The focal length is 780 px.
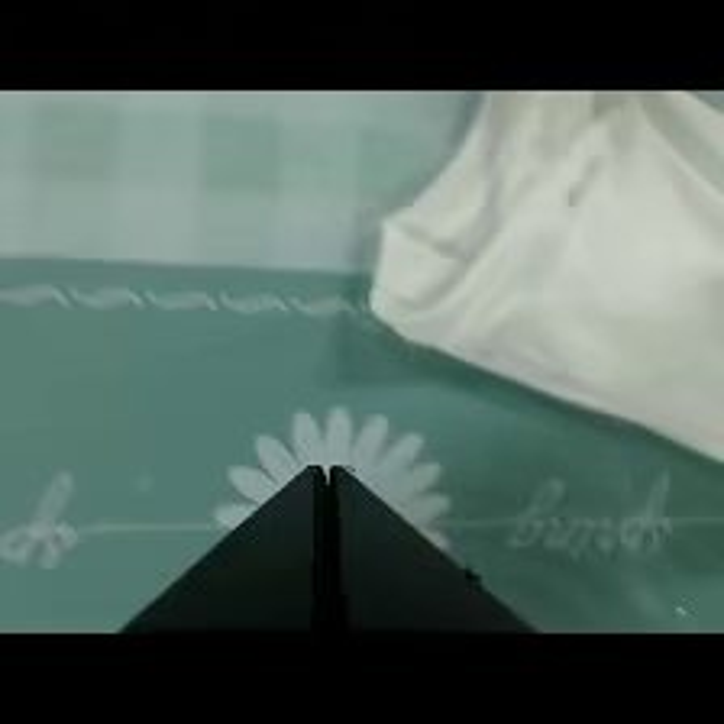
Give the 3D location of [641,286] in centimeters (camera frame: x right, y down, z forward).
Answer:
(16.6, -4.8, 42.4)

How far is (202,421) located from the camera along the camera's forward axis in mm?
370

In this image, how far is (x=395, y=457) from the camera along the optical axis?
39.1 cm

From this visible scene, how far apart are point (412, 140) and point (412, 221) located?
4.1 cm

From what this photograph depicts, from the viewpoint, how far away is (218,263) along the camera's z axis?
37.3cm

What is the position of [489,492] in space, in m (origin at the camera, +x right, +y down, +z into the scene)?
(0.079, 0.061, 0.403)

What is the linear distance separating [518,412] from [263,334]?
0.140m

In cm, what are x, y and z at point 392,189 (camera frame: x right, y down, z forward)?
(2.8, -9.4, 39.2)

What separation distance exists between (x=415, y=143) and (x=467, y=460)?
0.539 ft

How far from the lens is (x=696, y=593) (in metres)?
0.430

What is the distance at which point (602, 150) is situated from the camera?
1.367ft

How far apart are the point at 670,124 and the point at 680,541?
229 millimetres

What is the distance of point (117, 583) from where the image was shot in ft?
1.184

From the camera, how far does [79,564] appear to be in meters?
0.358

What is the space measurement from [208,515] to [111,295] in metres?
0.113

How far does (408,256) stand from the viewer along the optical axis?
0.394 metres

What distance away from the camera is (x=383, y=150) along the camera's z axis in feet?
1.284

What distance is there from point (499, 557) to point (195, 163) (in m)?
0.250
